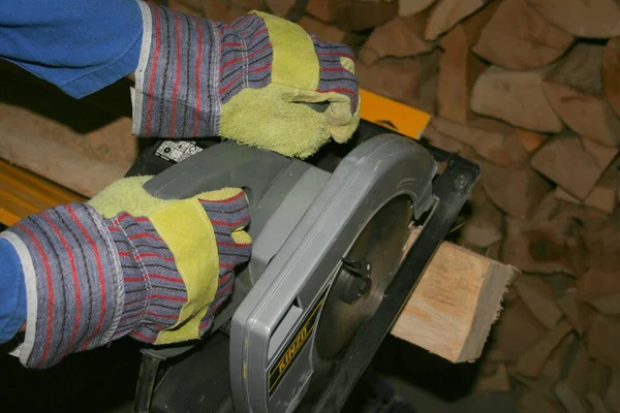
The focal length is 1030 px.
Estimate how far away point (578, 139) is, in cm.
117.6
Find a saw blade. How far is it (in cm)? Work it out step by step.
Position in the image: (343, 295)
Edges: (300, 407), (403, 196)
Span in the image = √((403 − 300)² + (407 − 196)²) = 235 px
Physical span ≈ 17.6 cm
Depth = focal length × physical span / span in the image = 1030 × 17.6 / 235 = 77.1 cm
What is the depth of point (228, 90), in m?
0.725
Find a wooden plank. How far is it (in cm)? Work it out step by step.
Position in the image: (455, 304)
Edges: (424, 348), (486, 257)
Span in the image = √((486 − 424)² + (348 − 257)²) = 110 px
Physical span ≈ 9.4 cm
Depth = focal length × physical span / span in the image = 1030 × 9.4 / 110 = 88.0 cm
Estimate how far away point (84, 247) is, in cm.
63.8
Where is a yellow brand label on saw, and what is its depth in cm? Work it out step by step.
Position in the image: (295, 345)
Edges: (269, 393), (327, 288)
Span in the image = √((327 − 269)² + (393 − 288)²) = 120 px
Physical span ≈ 8.1 cm
Depth = focal length × physical span / span in the image = 1030 × 8.1 / 120 = 69.5 cm
